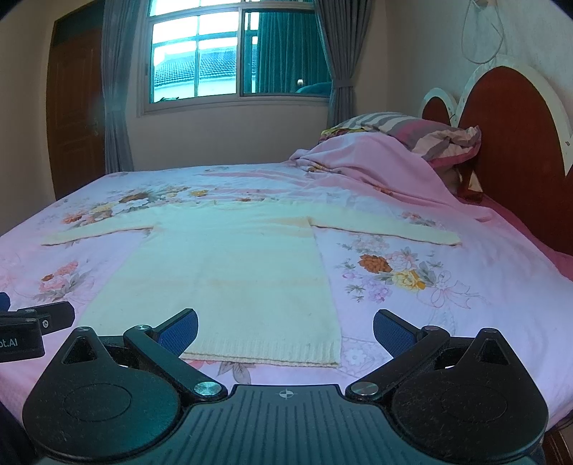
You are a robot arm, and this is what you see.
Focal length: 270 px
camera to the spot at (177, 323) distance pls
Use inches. Roughly 4.2 in.
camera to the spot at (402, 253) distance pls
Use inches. Roughly 19.6 in.
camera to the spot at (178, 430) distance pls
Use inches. Roughly 1.6 in.
